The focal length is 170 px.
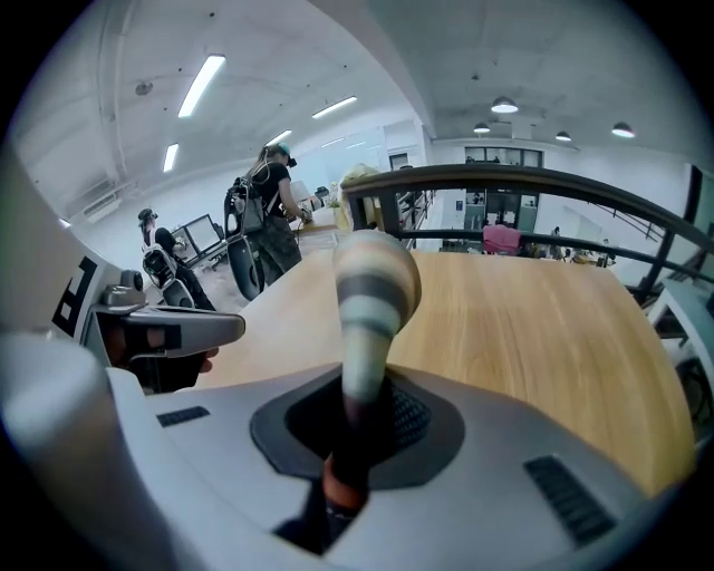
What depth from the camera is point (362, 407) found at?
3.03 inches

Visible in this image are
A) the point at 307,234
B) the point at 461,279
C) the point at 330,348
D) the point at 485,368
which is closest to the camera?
the point at 485,368

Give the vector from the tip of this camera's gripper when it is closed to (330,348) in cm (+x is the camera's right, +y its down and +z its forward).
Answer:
(-5.2, 7.6, 19.6)

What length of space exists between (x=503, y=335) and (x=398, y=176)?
0.55 meters

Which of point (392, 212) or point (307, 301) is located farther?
point (392, 212)

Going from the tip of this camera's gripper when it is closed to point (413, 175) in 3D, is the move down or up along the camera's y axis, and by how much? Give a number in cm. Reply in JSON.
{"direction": "up", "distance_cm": 40.5}

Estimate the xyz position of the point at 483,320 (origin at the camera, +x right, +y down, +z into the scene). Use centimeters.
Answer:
(23.5, 7.7, 27.6)

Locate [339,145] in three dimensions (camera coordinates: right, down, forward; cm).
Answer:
(-65.4, -405.5, 417.9)

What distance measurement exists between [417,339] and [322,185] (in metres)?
5.84

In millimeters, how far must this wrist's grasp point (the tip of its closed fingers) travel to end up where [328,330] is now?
249

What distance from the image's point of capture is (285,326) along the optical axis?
37.4 cm

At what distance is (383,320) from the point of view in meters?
0.09

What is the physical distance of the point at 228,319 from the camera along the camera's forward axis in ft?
0.41

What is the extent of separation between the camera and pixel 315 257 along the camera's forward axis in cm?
68.9

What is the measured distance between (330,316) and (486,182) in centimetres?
59.7

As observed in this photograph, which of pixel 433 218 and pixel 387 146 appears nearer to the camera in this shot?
pixel 433 218

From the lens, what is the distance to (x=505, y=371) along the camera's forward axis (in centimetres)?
18.9

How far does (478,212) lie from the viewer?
5.06m

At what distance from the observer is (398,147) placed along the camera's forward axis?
12.693 ft

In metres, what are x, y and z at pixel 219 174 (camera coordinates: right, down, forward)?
(-4.130, -3.094, 3.479)

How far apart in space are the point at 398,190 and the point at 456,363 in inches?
21.81

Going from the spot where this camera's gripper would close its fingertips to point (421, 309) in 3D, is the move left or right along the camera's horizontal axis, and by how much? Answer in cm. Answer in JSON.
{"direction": "right", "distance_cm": 13.3}

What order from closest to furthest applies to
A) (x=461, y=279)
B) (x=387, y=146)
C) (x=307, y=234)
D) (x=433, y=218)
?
(x=461, y=279)
(x=307, y=234)
(x=433, y=218)
(x=387, y=146)

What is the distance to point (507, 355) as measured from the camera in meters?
0.21

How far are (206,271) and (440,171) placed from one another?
5.78 meters

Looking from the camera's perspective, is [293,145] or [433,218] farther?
[293,145]

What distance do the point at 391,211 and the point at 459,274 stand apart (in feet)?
1.19
